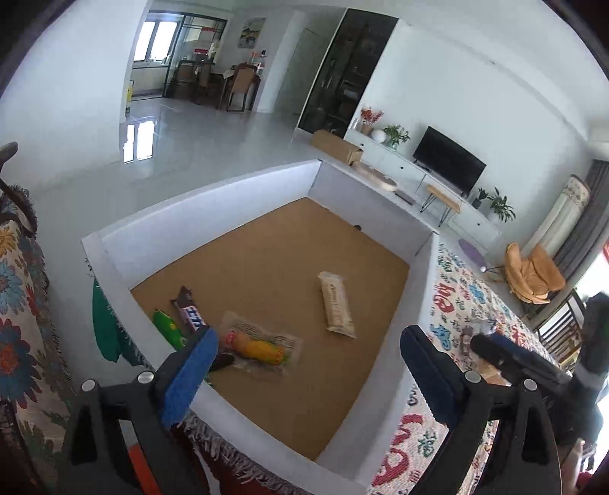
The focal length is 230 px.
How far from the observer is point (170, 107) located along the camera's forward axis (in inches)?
104.51

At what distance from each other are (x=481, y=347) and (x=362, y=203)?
393mm

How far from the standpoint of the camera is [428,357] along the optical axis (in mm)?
76

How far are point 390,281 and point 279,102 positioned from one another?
4517 mm

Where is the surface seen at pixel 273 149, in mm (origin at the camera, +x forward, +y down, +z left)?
(2288, -1200, 369)

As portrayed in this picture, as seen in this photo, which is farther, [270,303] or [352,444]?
[270,303]

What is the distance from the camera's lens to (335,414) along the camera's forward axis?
216mm

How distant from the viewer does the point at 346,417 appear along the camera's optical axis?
21.5 cm

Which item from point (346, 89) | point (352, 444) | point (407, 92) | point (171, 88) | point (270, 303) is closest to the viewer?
point (352, 444)

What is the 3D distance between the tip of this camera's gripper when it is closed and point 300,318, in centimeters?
16.9

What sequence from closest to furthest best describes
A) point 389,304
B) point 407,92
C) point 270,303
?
point 270,303 → point 389,304 → point 407,92

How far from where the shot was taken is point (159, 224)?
22.3 centimetres

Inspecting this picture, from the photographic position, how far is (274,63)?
9.590ft

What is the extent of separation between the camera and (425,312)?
0.788 ft

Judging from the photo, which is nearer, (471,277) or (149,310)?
(149,310)

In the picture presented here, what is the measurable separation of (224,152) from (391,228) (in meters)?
1.948

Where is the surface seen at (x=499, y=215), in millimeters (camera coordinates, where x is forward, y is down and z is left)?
(2083, -564, -2309)

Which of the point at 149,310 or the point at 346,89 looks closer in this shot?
the point at 149,310

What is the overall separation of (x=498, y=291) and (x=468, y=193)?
1267mm

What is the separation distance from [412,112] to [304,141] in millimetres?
1491

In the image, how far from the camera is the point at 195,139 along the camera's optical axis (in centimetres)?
195.6

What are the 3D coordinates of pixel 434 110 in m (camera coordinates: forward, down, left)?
(2.129, -1.868, -1.549)

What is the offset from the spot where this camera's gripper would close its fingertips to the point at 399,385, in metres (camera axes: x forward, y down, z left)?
(0.033, 0.066, -0.076)

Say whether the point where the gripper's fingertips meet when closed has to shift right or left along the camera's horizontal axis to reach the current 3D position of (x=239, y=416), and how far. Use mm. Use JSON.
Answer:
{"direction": "left", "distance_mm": 40}

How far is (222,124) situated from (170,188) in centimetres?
180.3

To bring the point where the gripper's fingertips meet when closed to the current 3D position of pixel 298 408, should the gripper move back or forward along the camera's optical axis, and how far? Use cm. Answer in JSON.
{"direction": "forward", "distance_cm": 7.9}

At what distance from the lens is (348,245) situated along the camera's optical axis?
45.4 centimetres
